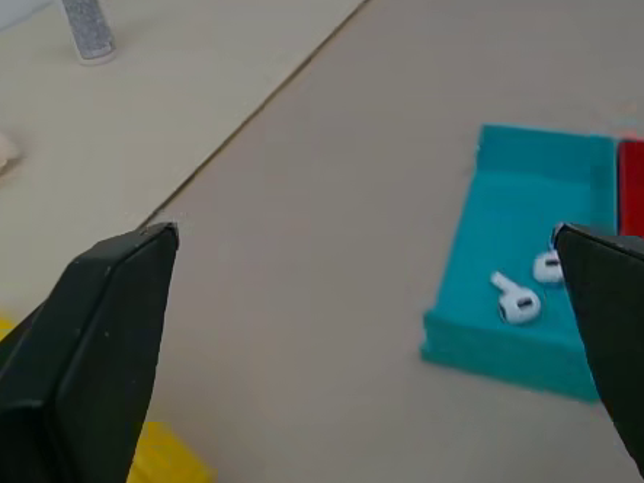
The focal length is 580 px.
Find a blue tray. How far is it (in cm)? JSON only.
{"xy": [538, 179], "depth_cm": 33.2}
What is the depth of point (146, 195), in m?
0.364
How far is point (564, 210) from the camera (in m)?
0.310
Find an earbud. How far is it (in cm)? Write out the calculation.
Position in the image: (519, 303)
Opposite edges: (499, 300), (533, 291)
Size in pixels = sqrt((533 - 499)^2 + (300 - 291)^2) = 35 px
True size: about 1.6 cm
Distance from the camera = focal length * true size / size in pixels = 580 * 1.6 / 35 = 26.5 cm
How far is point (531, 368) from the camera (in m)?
0.229
